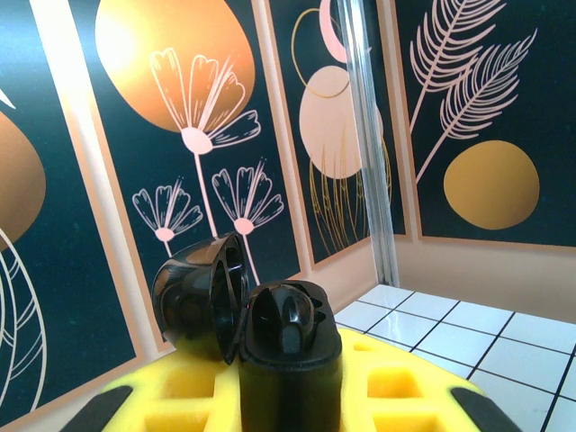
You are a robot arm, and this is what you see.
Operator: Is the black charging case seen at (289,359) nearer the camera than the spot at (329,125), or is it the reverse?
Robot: the black charging case seen at (289,359)
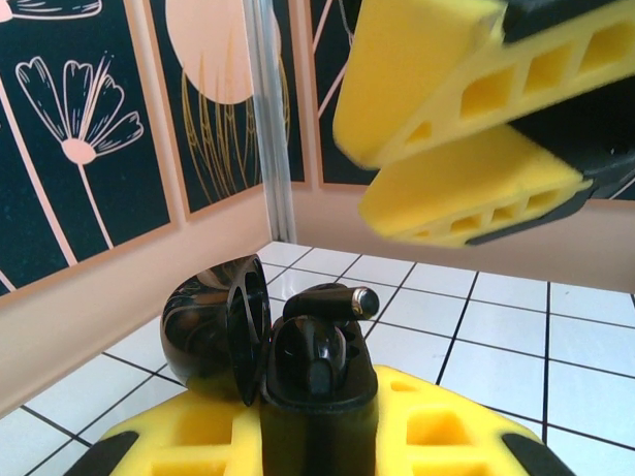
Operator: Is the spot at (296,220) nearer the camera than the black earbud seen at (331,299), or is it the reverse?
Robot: the black earbud seen at (331,299)
